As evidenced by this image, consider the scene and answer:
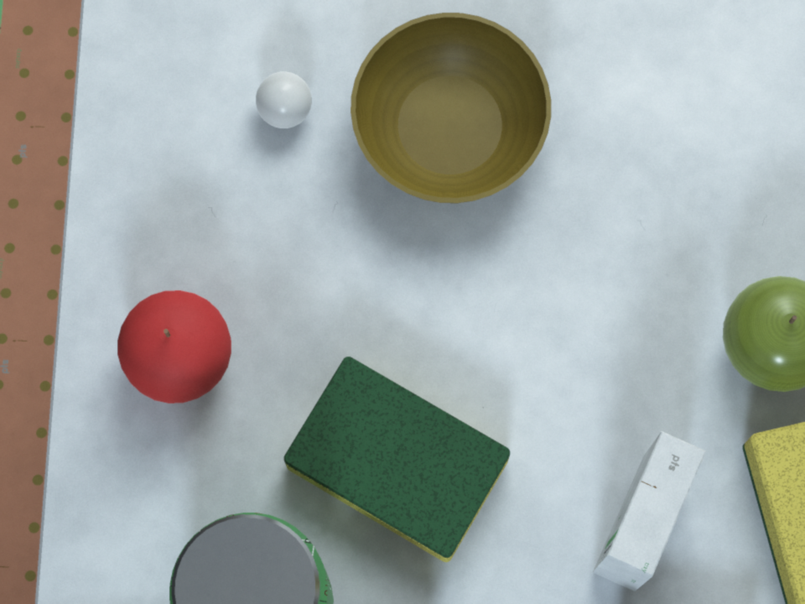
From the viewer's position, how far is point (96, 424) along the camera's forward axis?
113.2cm

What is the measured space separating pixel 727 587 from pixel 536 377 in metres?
0.163

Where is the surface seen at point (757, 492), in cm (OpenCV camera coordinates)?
(20.3, 10.9, 111.2)

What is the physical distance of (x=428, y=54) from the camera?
117.2 cm

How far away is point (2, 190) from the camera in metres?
1.802

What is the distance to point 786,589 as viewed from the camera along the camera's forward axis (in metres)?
1.092

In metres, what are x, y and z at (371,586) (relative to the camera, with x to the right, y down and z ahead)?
(-0.017, 0.163, 1.109)

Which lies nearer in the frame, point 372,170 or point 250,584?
point 250,584

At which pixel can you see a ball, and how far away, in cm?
(283, 100), 114.5 cm

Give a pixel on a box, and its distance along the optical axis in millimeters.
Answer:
[649, 512], 1032 millimeters

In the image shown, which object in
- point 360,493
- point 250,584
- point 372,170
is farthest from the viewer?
point 372,170

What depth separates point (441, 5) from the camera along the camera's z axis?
1.193 meters

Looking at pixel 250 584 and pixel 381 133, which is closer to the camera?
pixel 250 584

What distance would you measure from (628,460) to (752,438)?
74 mm

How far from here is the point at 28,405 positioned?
5.754ft

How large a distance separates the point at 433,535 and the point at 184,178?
0.872ft

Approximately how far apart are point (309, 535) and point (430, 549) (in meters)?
0.075

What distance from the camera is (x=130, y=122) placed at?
117.6cm

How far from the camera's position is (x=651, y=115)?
117.6 centimetres
